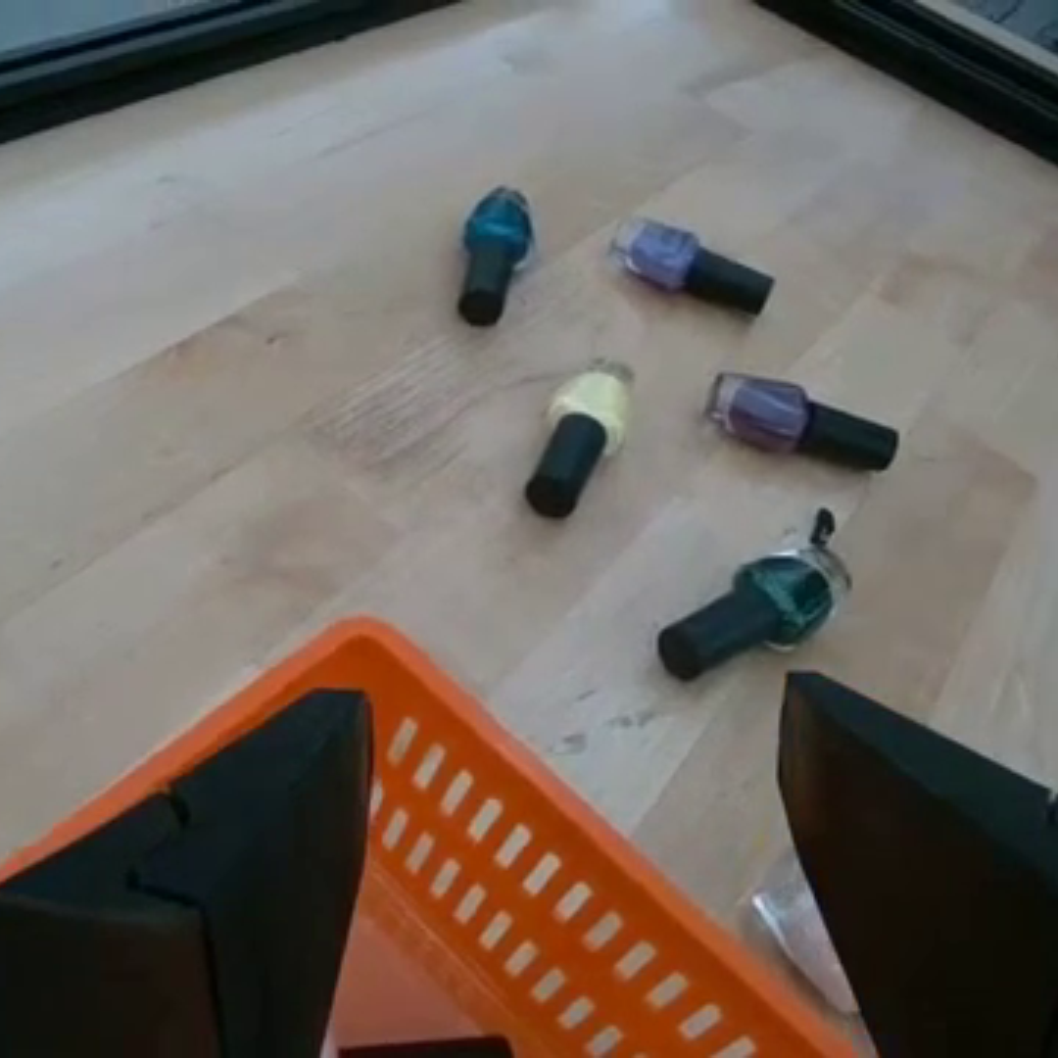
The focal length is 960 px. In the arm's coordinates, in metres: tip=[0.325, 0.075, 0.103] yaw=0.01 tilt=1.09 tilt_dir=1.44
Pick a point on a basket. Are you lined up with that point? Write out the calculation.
Basket: pixel (551, 915)
Where the gripper would land, going straight down: (393, 988)
Error right in the image: about 0.023 m
Error up in the image: about 0.005 m
Image right, in the arm's axes = (cos(yaw), sin(yaw)) = (cos(0.01), sin(0.01)) = (1.000, 0.010)
Image up, in the arm's axes = (-sin(yaw), cos(yaw)) = (-0.010, 1.000)
Move = error right * image right + error up * image up = 0.023 * (1.000, 0.010) + 0.005 * (-0.010, 1.000) = (0.023, 0.005) m
New position = tip + move = (0.325, 0.075) + (0.023, 0.005) = (0.348, 0.080) m
Length of the move = sqrt(0.023^2 + 0.005^2) = 0.024 m
Lined up (within 0.02 m)? 0.024 >= 0.02, so no
